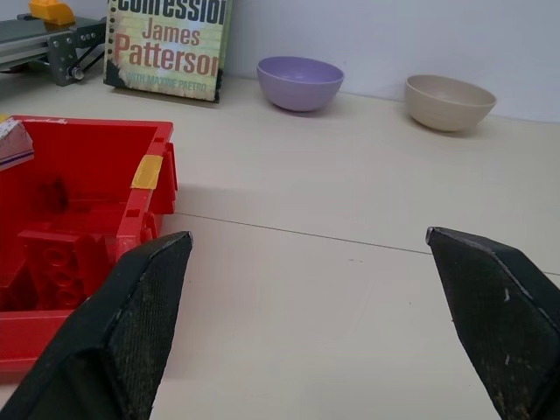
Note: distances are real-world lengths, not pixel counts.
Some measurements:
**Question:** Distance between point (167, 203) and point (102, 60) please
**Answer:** 0.488 m

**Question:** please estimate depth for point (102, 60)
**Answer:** 0.617 m

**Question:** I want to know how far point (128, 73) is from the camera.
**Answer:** 0.501 m

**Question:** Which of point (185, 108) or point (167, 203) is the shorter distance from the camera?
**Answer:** point (167, 203)

